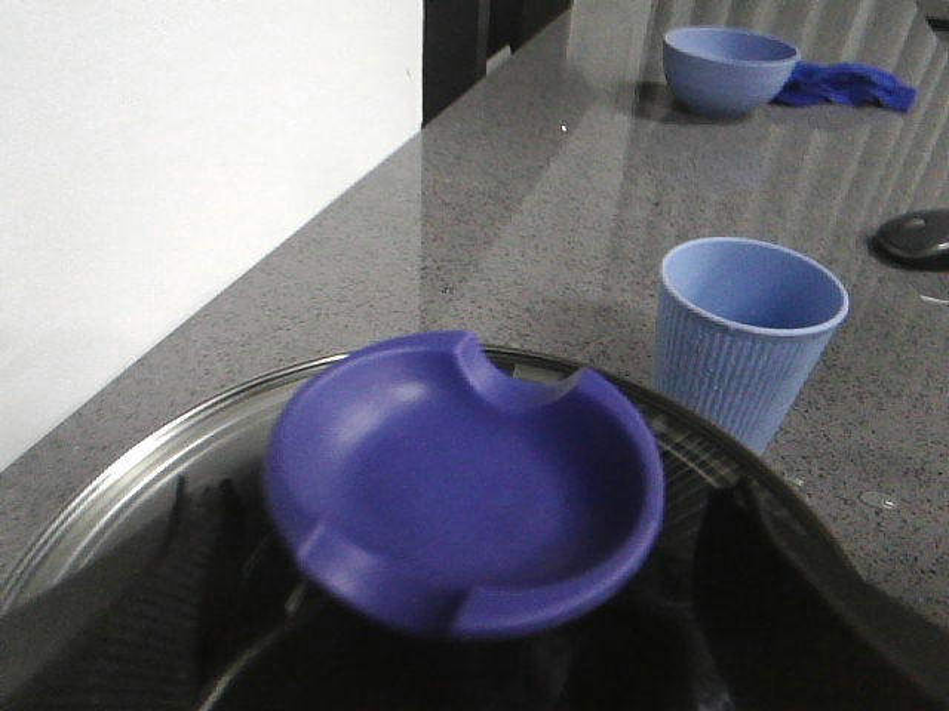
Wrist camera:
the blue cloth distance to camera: 90.2 centimetres.
